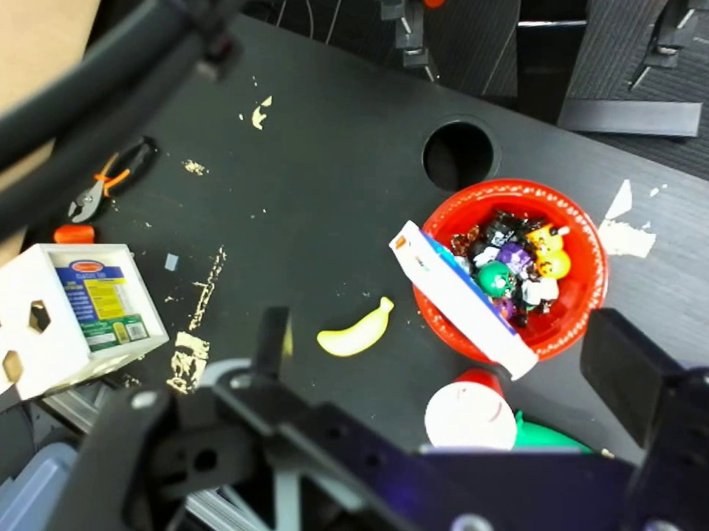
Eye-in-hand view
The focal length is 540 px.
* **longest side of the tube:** 17.3 centimetres
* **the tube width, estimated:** 4.1 centimetres
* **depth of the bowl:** 50.5 centimetres
